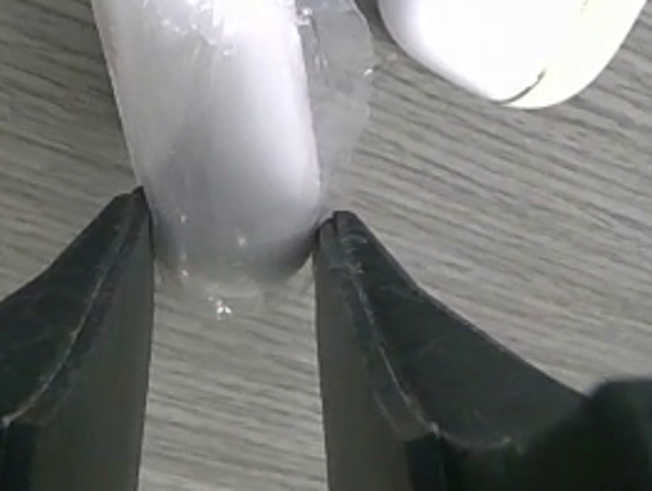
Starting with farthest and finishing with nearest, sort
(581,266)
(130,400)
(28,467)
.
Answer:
(581,266) > (130,400) > (28,467)

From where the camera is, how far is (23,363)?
85 mm

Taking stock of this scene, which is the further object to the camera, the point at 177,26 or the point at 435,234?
the point at 435,234

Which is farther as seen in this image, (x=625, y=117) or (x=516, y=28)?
(x=625, y=117)

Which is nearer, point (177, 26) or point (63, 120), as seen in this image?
point (177, 26)

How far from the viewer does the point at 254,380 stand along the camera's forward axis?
0.187 m

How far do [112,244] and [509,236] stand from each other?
9.7 centimetres

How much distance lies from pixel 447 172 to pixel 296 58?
2.54 inches

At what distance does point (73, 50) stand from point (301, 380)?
0.255ft

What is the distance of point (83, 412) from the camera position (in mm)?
79

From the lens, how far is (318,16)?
0.441ft

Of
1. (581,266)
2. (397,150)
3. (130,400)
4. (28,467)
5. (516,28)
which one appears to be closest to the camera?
(28,467)

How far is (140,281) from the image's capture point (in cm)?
12.0

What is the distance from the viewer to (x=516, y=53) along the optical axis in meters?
0.154

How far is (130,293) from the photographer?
0.111 meters

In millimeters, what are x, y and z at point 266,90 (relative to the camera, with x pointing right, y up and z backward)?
(-8, 20, -126)

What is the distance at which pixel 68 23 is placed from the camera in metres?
0.149

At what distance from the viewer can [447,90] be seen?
17.8cm

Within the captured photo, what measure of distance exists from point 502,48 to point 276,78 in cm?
4.5

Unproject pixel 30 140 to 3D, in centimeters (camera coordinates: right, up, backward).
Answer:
(-4.8, 1.7, -15.4)

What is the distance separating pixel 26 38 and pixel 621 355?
142mm

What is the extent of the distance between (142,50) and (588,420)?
0.099 meters

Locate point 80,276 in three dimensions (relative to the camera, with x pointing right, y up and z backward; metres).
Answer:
(-0.028, -0.003, -0.109)
